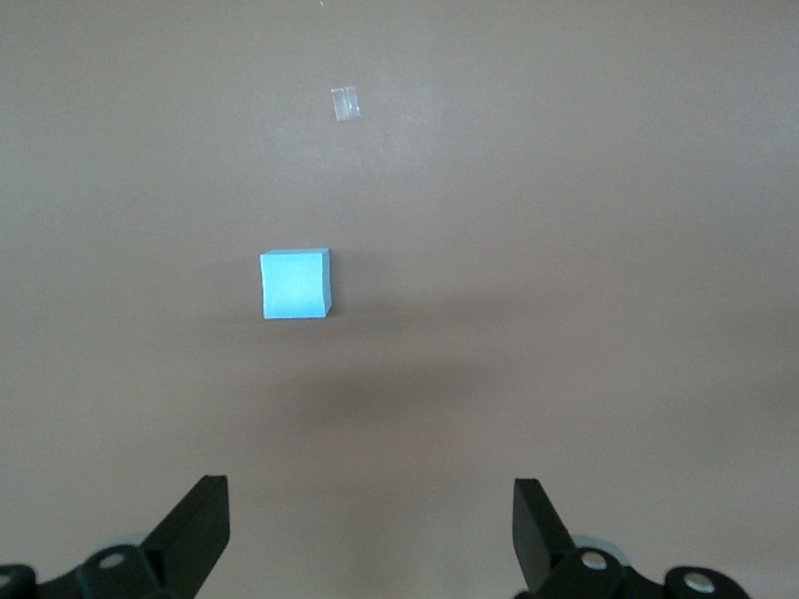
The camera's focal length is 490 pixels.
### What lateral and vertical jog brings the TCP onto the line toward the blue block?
Left 8.8 cm, up 6.5 cm.

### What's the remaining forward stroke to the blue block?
28.2 cm.

